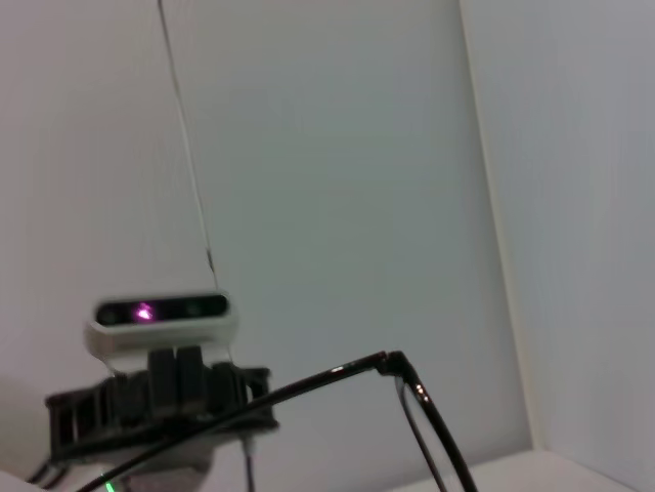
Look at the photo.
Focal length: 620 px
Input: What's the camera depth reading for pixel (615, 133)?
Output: It's roughly 66.5 centimetres from the lens.
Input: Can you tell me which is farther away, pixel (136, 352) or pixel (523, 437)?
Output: The more distant is pixel (523, 437).
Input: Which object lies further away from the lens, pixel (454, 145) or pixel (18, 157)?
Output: That would be pixel (454, 145).
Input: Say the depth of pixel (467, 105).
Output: Close to 85.0 centimetres.
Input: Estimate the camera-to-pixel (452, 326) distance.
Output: 86.7 centimetres, roughly.
